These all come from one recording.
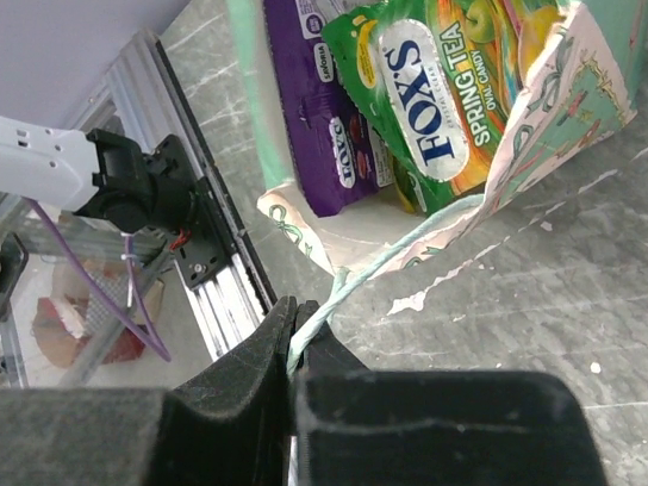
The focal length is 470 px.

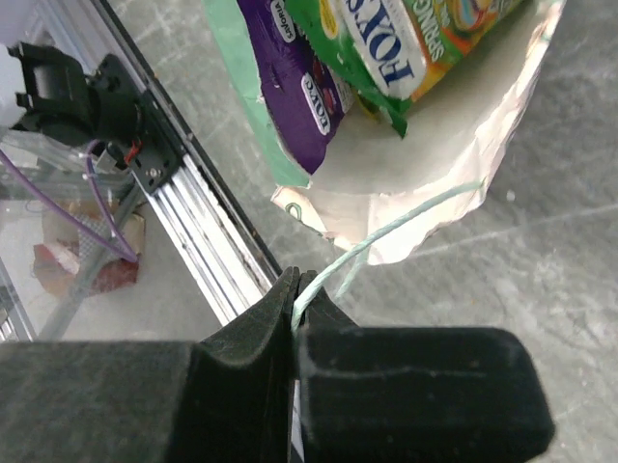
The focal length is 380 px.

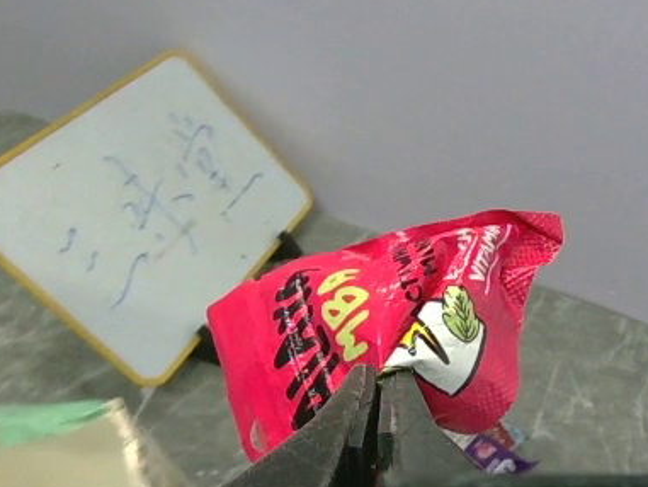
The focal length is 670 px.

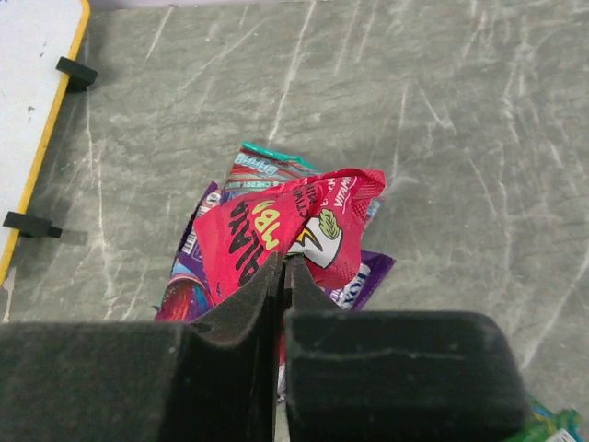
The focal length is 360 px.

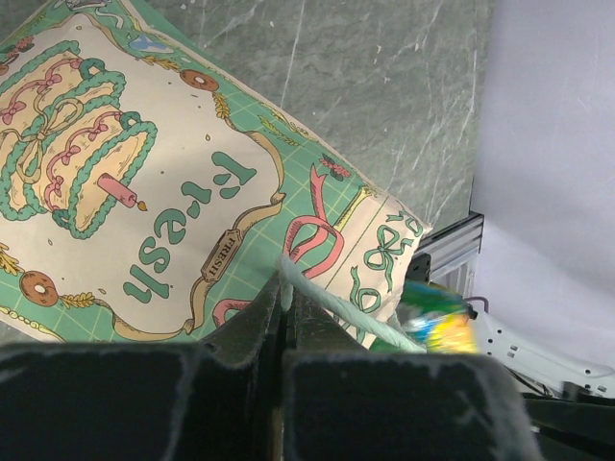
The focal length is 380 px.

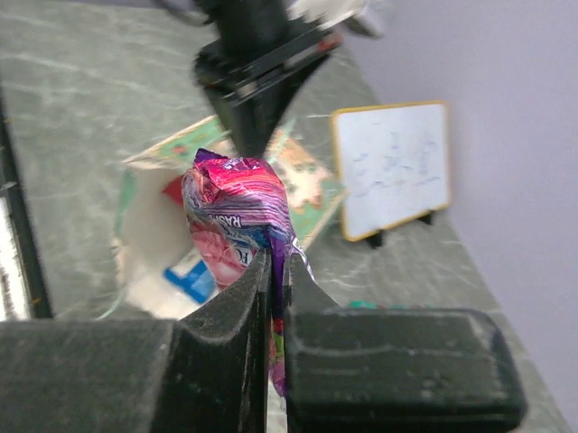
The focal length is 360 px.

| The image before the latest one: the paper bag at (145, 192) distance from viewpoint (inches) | 6.0 |
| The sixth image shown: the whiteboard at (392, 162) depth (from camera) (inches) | 24.7 |
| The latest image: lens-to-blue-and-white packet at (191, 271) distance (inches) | 18.2 |
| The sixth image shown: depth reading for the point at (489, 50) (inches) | 24.5 |
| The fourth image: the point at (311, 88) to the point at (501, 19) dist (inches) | 7.9 |
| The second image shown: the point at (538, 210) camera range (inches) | 12.1 |
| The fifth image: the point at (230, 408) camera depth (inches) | 2.0 |
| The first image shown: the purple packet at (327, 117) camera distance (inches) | 10.2 |
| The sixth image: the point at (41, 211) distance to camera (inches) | 17.2 |
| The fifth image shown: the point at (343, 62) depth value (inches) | 18.2 |
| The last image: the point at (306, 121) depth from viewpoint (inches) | 27.7 |
